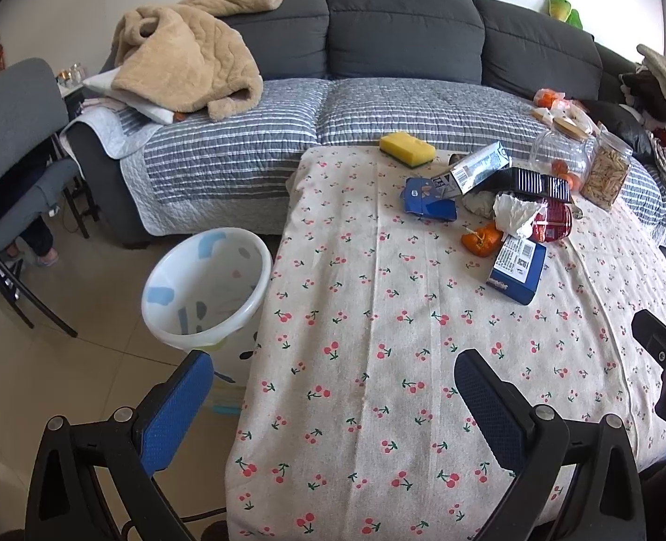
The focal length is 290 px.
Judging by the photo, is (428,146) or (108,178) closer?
(428,146)

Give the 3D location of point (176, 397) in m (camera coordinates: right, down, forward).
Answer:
(-0.051, 0.041, 0.077)

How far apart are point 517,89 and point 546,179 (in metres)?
0.822

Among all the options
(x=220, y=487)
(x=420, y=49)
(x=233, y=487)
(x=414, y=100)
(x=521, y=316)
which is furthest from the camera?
(x=420, y=49)

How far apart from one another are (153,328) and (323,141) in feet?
1.481

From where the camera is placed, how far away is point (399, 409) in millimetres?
200

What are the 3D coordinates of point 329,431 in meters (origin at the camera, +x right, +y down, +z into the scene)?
(-0.003, 0.121, 0.192)

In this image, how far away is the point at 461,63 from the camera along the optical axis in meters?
0.736

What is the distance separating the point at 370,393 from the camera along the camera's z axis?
21.1 cm

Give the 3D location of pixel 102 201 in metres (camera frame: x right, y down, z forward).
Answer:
(-0.730, -0.218, 0.673)

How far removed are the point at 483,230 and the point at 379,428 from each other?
245 mm

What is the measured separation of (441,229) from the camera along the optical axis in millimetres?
345

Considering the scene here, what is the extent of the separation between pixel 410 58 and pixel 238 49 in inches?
21.85

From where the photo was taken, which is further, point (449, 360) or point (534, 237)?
point (534, 237)

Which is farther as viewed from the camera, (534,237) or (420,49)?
(420,49)

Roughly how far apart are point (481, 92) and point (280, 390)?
0.951 meters

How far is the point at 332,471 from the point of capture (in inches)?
6.67

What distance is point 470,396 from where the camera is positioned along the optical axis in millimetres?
92

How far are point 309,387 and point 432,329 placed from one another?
0.397 feet

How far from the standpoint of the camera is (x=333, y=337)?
25.0 cm

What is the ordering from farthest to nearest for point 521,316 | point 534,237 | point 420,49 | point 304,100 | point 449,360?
point 420,49, point 304,100, point 534,237, point 521,316, point 449,360

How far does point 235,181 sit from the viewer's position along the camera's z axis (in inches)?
23.35

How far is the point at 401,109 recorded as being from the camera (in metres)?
0.530
